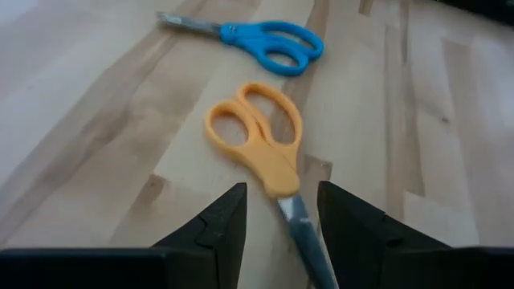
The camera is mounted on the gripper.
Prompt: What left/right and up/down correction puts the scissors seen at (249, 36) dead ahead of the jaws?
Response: 18 millimetres to the left, 67 millimetres up

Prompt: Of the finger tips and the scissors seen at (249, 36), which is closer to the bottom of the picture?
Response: the finger tips

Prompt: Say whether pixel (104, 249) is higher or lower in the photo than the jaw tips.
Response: lower

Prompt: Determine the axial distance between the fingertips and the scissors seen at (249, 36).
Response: 108 millimetres

